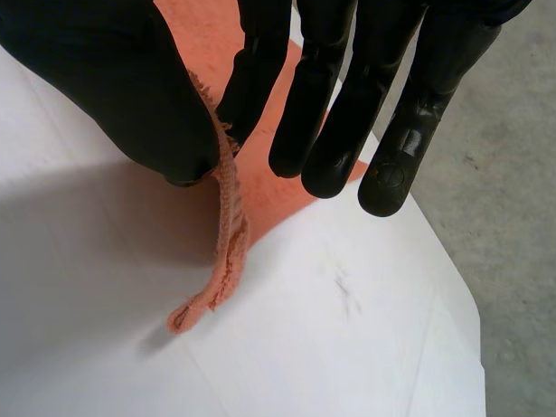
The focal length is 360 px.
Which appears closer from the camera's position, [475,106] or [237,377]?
[237,377]

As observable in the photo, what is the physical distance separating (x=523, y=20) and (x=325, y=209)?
428 mm

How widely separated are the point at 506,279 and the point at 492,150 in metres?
0.220

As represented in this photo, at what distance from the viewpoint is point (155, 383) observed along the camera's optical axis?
0.511 ft

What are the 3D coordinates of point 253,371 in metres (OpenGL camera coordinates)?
(-0.014, -0.090, -0.197)

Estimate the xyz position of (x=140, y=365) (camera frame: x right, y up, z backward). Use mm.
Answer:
(-60, -69, -155)

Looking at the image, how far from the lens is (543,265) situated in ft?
1.868

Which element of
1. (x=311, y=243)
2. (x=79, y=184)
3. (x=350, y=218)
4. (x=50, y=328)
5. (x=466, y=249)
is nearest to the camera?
(x=50, y=328)

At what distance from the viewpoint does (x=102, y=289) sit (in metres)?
0.158

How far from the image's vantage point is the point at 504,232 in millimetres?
584

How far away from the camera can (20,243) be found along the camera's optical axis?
0.465 ft

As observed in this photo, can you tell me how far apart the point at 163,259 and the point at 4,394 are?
0.084 metres

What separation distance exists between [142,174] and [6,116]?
0.221 feet

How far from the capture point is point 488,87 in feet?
1.771

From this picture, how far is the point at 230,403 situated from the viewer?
0.586 ft

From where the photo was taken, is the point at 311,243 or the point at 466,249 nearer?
the point at 311,243

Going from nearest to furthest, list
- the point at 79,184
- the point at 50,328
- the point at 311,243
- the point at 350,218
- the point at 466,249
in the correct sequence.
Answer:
1. the point at 50,328
2. the point at 79,184
3. the point at 311,243
4. the point at 350,218
5. the point at 466,249

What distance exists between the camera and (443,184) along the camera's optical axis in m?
0.608

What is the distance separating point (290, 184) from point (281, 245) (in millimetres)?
68

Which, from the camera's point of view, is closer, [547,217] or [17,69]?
[17,69]

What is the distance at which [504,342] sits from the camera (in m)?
0.629

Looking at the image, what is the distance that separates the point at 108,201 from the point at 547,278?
65.9 centimetres

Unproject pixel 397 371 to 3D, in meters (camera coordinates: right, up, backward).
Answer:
(0.103, -0.141, -0.308)
